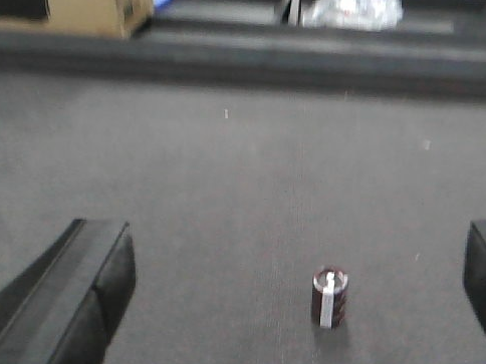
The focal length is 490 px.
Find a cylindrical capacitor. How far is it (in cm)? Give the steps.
Pixel: (330, 279)
Edges: (326, 327), (331, 267)
Size in the image = sqrt((331 - 326)^2 + (327 - 267)^2) = 60 px
Real size: about 5.0 cm
Depth = focal length * real size / size in the image = 490 * 5.0 / 60 = 40.8 cm
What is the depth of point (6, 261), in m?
0.479
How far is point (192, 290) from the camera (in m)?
0.457
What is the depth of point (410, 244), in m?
0.526
